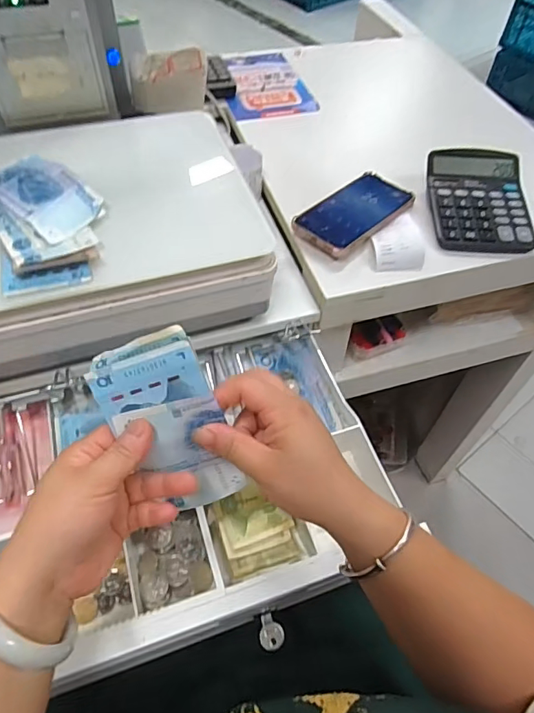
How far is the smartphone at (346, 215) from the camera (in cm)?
58.9
